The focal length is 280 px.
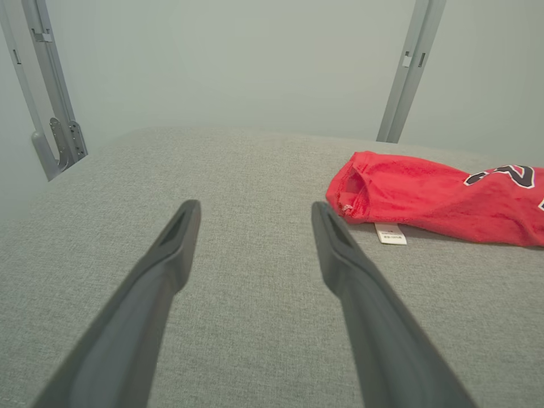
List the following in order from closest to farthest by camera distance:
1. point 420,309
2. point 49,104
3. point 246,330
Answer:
1. point 246,330
2. point 420,309
3. point 49,104

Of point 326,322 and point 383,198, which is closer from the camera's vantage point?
point 326,322

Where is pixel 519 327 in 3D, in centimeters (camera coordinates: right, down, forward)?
(19.8, 9.9, 23.1)

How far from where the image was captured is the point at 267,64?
0.736m

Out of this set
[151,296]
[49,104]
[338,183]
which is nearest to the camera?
[151,296]

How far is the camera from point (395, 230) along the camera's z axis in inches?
11.63

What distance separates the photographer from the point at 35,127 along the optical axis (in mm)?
708

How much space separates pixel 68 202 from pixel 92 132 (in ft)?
2.329

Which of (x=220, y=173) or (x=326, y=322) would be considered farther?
(x=220, y=173)

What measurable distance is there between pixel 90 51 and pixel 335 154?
0.763 m

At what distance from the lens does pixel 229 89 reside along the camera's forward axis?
77.4 centimetres

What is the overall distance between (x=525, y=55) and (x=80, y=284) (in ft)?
3.412

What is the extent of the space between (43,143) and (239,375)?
89.9 cm

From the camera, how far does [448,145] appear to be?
2.808 feet

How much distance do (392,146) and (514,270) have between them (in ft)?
0.951

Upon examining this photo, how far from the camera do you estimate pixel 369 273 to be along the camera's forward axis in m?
0.076

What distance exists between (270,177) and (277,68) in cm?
50.1

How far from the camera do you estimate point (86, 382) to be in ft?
0.161

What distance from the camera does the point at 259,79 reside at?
2.483ft

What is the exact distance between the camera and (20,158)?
0.680 m

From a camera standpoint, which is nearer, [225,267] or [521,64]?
[225,267]

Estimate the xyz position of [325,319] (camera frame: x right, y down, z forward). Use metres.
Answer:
(0.041, 0.090, 0.223)

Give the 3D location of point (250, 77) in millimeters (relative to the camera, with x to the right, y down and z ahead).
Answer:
(-59, -351, 756)
